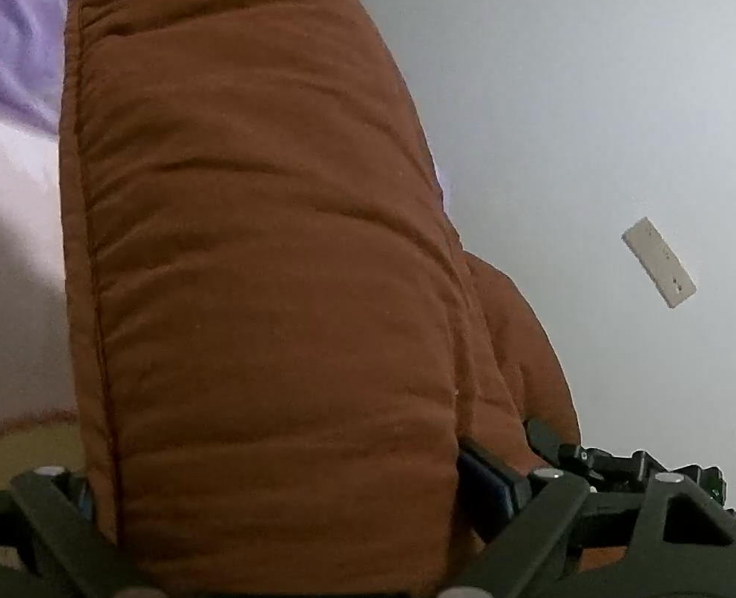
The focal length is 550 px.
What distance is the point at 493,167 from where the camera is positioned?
1.618m

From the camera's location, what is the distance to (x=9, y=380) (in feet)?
0.740

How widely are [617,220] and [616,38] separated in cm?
61.3

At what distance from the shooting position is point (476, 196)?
5.343 feet

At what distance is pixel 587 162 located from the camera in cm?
147.4

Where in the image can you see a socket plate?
(658,263)

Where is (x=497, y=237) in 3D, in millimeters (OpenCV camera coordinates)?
(375, -175, 1567)

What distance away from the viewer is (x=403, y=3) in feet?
6.342

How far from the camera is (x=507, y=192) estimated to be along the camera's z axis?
157.7 cm

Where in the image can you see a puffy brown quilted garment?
(263, 271)

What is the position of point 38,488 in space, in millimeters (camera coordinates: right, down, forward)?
(-56, 33, 79)

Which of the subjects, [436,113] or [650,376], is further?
[436,113]

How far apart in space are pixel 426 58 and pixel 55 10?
5.658 feet

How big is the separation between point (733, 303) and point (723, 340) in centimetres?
10.2

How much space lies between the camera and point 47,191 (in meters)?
0.318

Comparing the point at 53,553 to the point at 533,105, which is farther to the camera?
the point at 533,105

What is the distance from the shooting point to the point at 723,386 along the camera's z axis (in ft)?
3.929

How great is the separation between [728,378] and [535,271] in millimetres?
619

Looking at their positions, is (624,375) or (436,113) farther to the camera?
(436,113)
